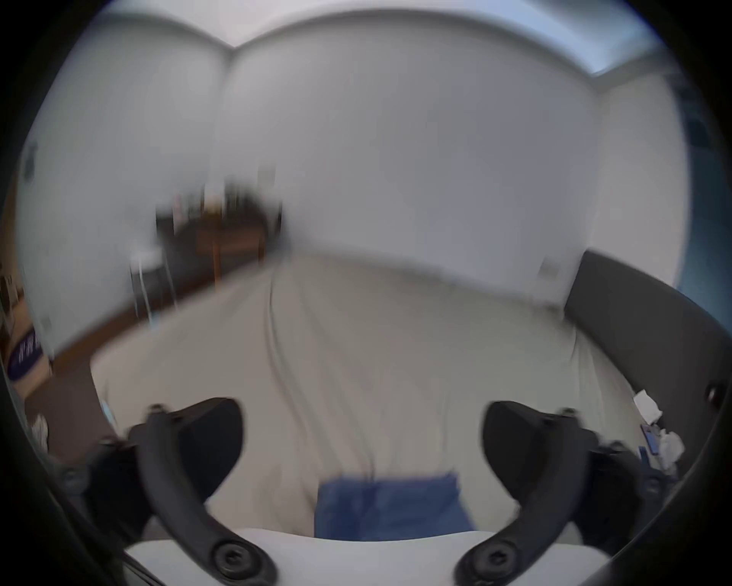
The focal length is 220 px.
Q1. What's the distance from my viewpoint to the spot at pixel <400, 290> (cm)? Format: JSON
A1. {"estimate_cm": 119.9}

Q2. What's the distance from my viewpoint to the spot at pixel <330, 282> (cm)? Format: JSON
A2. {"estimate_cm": 115.1}

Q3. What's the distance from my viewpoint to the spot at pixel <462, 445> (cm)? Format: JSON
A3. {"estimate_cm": 37.1}

